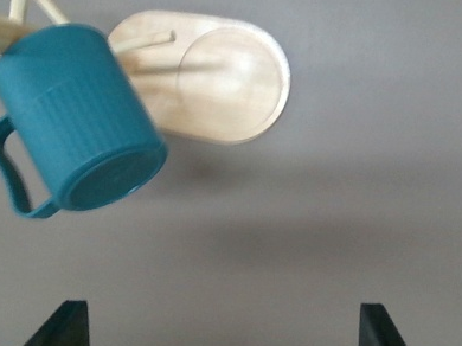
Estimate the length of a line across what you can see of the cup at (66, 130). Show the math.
Actual size ≈ 11.6 cm
Edge pixels: (21, 39), (103, 204)
Size in the image = √((103 − 21)² + (204 − 39)²) = 184 px
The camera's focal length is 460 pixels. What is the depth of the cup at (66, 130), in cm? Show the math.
Distance from the camera = focal length × actual size ÷ size in the image = 460 × 11.6 ÷ 184 = 29.0 cm
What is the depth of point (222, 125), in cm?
52.1
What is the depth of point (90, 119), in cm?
27.2
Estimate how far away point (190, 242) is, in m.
0.546
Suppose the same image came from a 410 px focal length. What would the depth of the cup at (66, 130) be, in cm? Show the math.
Distance from the camera = focal length × actual size ÷ size in the image = 410 × 11.6 ÷ 184 = 25.8 cm
